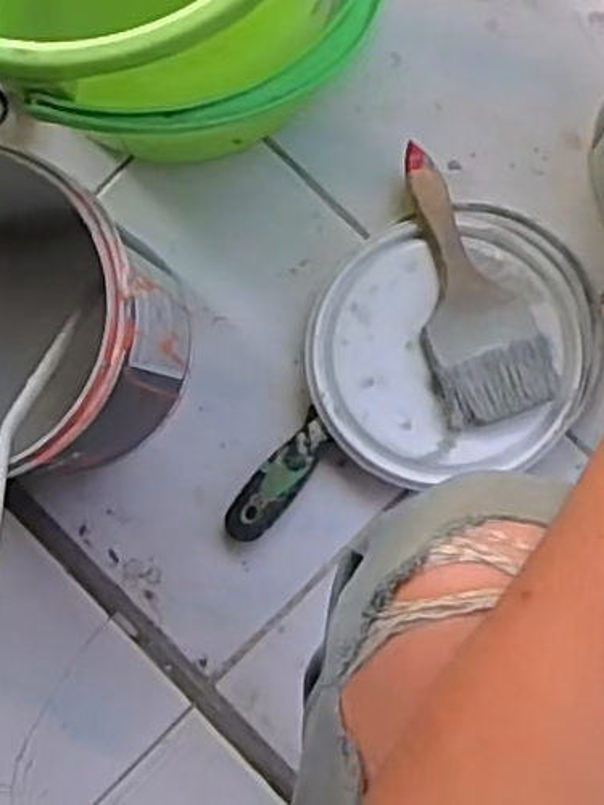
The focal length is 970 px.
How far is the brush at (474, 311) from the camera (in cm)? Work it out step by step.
Edges: (412, 139), (496, 423)
Actual size across the line of sight ≈ 18.4 cm
Size in the image = √((496 − 412)² + (423 − 139)²) = 296 px
Distance = focal length × actual size ÷ size in the image = 970 × 18.4 ÷ 296 = 60.3 cm
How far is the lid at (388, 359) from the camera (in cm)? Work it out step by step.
Edges: (303, 345), (603, 345)
Actual size across the line of sight ≈ 19.1 cm
Size in the image = 603 − 303 = 300 px
Distance = focal length × actual size ÷ size in the image = 970 × 19.1 ÷ 300 = 61.8 cm
